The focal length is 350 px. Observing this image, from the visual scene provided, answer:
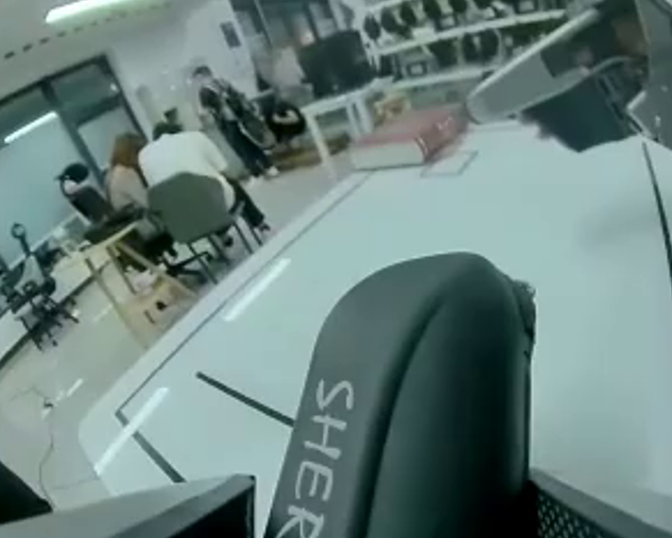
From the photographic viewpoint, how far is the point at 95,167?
426.9 cm

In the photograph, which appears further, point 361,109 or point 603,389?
point 361,109

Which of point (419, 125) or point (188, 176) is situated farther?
point (188, 176)

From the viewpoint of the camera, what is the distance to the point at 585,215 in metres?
0.287

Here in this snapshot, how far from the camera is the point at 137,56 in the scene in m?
4.067

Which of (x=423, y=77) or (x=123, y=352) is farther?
(x=423, y=77)

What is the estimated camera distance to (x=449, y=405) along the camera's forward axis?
0.085 meters

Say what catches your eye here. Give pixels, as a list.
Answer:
- glasses case (405,490)

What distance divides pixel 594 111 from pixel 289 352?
1.024ft

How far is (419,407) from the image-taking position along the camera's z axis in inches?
3.37

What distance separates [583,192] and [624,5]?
0.730 ft

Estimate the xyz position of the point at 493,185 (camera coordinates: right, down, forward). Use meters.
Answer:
(0.196, -0.109, 0.408)

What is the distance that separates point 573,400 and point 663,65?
0.692ft

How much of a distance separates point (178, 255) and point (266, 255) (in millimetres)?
2666

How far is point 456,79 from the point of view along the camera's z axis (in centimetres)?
290.2

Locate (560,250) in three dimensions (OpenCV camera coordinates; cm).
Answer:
(19.2, -1.9, 26.3)

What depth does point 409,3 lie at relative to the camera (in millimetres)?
2686

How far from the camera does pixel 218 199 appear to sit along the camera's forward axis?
2010 millimetres
